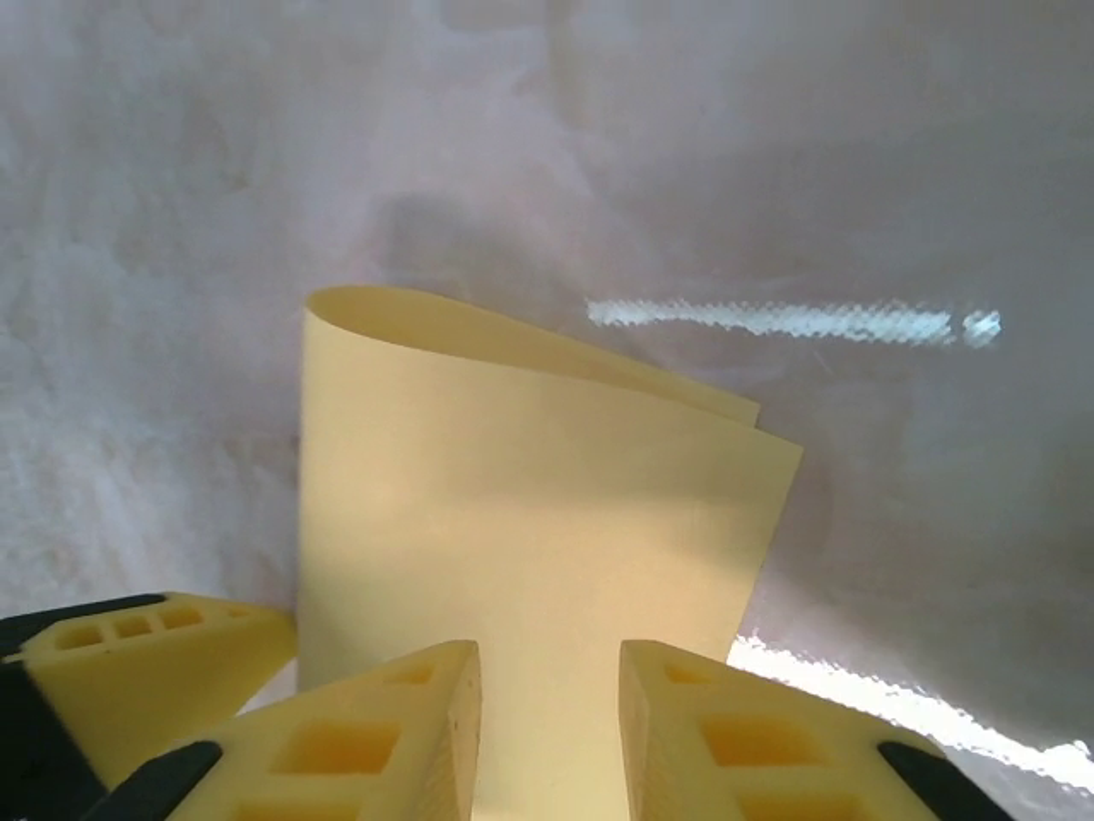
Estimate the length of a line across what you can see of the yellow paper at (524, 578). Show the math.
Actual span ≈ 8.3 cm
Edges: (301, 503), (727, 648)
Apparent span = √((727 - 301)² + (648 - 503)²) = 450 px
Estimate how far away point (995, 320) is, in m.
0.080
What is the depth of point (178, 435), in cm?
21.5
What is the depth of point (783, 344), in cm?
9.6
